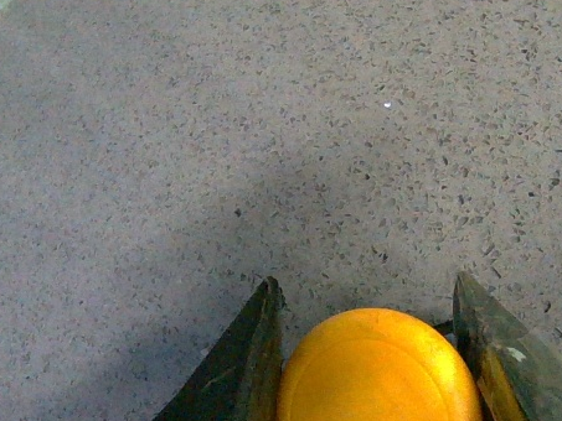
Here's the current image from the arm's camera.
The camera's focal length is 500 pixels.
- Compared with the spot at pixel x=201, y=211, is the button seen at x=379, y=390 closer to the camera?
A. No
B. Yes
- B
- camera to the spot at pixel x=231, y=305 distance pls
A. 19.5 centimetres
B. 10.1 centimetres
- A
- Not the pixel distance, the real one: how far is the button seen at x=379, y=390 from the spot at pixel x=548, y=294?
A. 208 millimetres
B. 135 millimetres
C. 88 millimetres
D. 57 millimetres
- C
